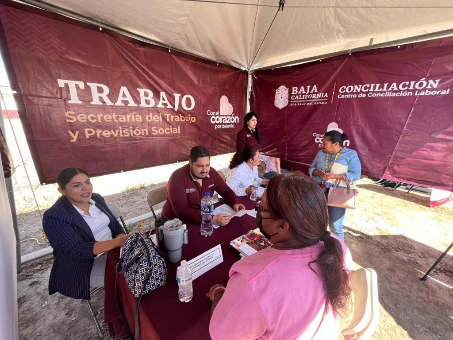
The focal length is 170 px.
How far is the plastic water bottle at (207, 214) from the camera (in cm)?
146.4
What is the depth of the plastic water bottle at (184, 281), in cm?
88.9
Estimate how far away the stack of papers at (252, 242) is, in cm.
127.0
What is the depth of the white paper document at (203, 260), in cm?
108.7
